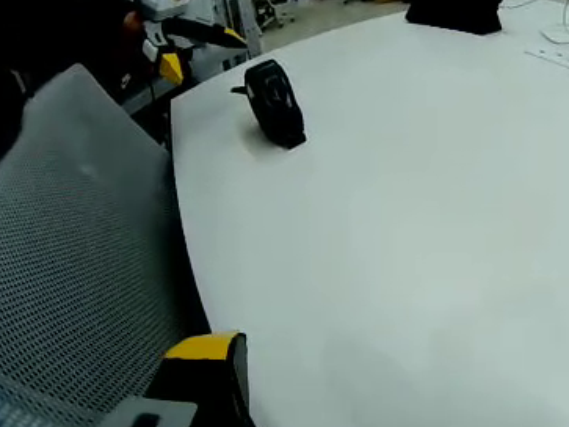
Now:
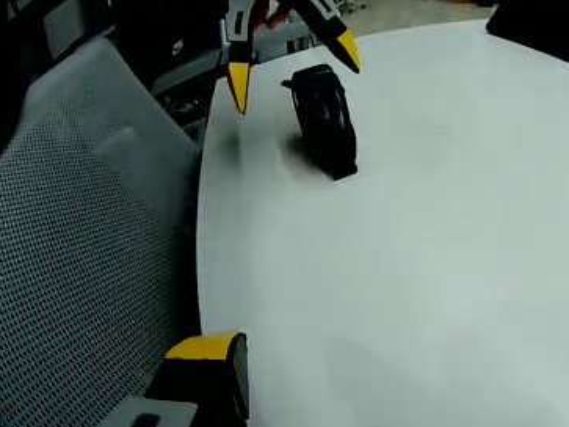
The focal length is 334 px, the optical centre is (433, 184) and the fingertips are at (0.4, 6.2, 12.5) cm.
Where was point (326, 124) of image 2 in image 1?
[277, 105]
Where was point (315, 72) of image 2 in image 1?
[262, 67]
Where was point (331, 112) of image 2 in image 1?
[280, 94]
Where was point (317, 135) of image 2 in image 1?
[270, 116]
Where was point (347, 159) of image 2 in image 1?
[297, 131]
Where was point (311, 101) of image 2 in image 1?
[262, 88]
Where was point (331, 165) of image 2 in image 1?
[285, 140]
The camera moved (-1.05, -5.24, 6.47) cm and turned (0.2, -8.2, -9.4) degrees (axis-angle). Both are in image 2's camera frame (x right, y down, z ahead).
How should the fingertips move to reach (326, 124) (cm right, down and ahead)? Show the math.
Match in image 1: (277, 105)
Lens distortion: too large to triangulate
Depth by eye ≈ 27.5 cm
Right of the camera ≈ -9.3 cm
Down from the camera ≈ -5.1 cm
Offset = (right, down, depth) - fingertips = (-9.3, -5.1, 27.5) - (0.4, 6.2, 12.5) = (-9.7, -11.3, 15.0) cm
If I closed now, would that point be between the fingertips? no
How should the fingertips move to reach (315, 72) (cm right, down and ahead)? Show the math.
Match in image 1: (262, 67)
Lens distortion: too large to triangulate
Depth by eye ≈ 27.6 cm
Right of the camera ≈ -10.7 cm
Down from the camera ≈ -10.0 cm
Offset = (right, down, depth) - fingertips = (-10.7, -10.0, 27.6) - (0.4, 6.2, 12.5) = (-11.1, -16.2, 15.1) cm
If I closed now, would that point be between the fingertips? no
